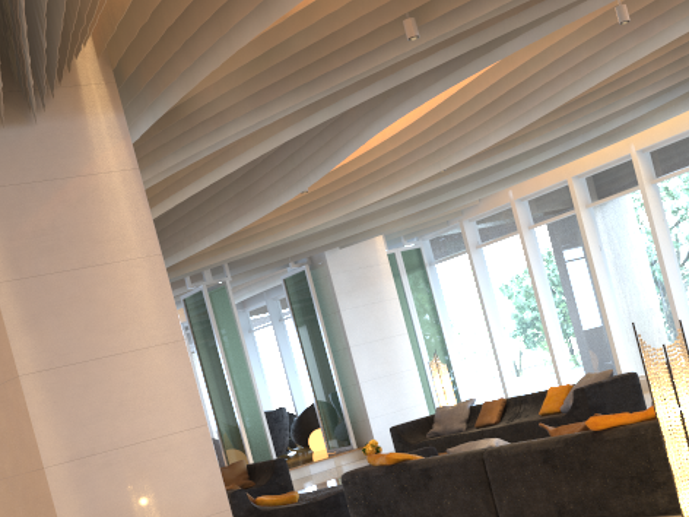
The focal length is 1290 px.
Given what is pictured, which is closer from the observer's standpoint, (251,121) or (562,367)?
(251,121)

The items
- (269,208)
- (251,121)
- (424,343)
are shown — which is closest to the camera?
(251,121)

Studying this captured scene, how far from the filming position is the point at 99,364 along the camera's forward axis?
883 cm

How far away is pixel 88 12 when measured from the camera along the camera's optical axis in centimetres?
854

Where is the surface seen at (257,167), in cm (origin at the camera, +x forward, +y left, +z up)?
(1463, 96, 100)

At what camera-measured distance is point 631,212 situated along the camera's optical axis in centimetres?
1970

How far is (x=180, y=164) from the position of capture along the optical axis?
11725mm

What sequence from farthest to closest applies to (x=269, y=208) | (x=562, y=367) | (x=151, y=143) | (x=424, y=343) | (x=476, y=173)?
(x=424, y=343) → (x=562, y=367) → (x=476, y=173) → (x=269, y=208) → (x=151, y=143)

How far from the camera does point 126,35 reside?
29.2 feet

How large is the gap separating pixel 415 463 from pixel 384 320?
12586mm

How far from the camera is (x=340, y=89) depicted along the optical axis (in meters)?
11.0

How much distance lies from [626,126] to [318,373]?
24.5 ft

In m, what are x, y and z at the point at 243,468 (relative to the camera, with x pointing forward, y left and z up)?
(16.71, 1.33, -2.72)

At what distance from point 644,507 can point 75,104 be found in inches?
186

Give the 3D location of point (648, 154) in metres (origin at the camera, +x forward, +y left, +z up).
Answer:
(19.27, -4.48, 1.52)

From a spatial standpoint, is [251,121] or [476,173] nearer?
[251,121]

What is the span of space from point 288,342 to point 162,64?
764 inches

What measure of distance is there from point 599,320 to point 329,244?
4573 millimetres

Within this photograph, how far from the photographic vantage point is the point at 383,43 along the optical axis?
9.62m

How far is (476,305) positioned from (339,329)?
271cm

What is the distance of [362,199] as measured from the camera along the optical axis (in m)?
17.3

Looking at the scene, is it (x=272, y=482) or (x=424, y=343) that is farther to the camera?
(x=424, y=343)

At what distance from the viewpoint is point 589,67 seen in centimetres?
1273
